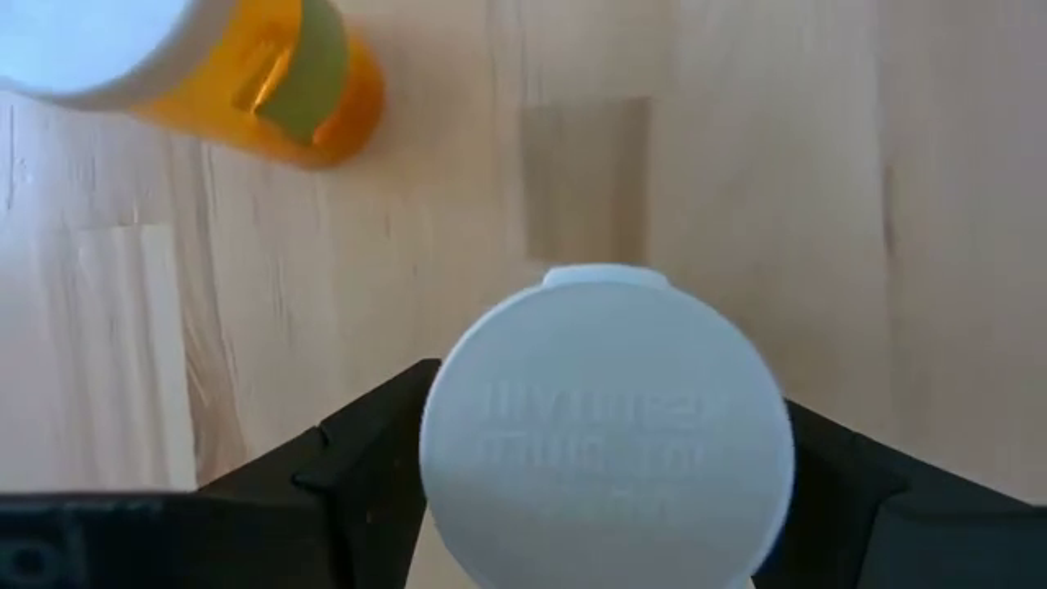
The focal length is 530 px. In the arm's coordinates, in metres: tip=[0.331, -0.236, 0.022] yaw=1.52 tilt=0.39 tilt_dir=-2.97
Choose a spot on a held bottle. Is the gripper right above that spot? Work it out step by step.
Held bottle: pixel (609, 445)
Where the gripper would land: (576, 392)
Gap right in the image ≈ 0.005 m
Gap up in the image ≈ 0.000 m
Image right, in the arm's axes = (cos(yaw), sin(yaw)) = (cos(1.52), sin(1.52)) = (0.051, 0.999)
Image up, in the arm's axes = (-sin(yaw), cos(yaw)) = (-0.999, 0.051)
Move = gap right * image right + gap up * image up = 0.005 * (0.051, 0.999) + 0.000 * (-0.999, 0.051) = (0.000, 0.005) m
New position = tip + move = (0.331, -0.236) + (0.000, 0.005) = (0.331, -0.231) m
Length of the move = sqrt(0.000^2 + 0.005^2) = 0.005 m
Lined up (within 0.02 m)? 0.005 < 0.02, so yes
